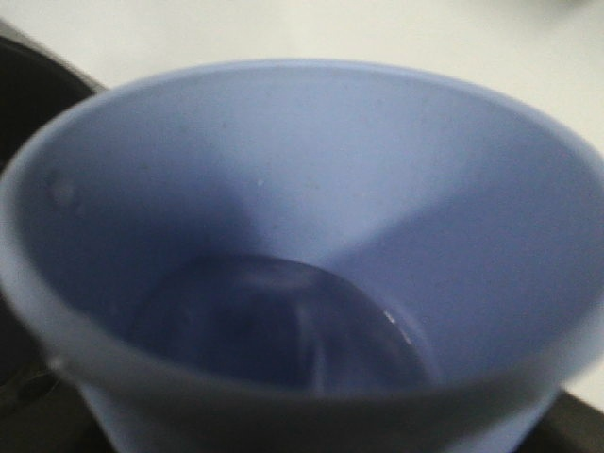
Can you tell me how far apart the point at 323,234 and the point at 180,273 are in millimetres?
52

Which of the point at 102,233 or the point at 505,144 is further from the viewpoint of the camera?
the point at 505,144

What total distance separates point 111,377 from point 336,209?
10.3 centimetres

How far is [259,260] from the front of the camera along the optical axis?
0.168 meters

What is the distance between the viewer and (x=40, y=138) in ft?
0.402

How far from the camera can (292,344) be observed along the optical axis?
14.4cm

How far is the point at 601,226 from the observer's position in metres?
0.130

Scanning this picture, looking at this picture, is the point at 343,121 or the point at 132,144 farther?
the point at 343,121

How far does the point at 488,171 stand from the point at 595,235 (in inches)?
1.48

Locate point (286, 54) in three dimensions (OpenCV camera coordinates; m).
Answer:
(-0.010, -0.127, 0.368)

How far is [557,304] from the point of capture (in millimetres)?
123

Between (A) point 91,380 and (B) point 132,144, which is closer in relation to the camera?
(A) point 91,380

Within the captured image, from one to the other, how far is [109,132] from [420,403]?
113mm

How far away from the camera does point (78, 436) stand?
0.228ft

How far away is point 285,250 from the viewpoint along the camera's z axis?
0.171 meters

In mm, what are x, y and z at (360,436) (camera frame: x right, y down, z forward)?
(8, 29, 61)

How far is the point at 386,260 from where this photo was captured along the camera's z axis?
162 mm

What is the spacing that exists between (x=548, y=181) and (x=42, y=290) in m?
0.145

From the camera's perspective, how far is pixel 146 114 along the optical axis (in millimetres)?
146

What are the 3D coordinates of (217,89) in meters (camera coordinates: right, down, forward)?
(-0.027, -0.042, 0.157)

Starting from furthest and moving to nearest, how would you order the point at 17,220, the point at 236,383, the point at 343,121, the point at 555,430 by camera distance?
the point at 343,121 > the point at 236,383 > the point at 17,220 > the point at 555,430

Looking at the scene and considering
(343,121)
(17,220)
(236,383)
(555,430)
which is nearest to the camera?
(555,430)

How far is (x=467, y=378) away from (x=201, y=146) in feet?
0.345
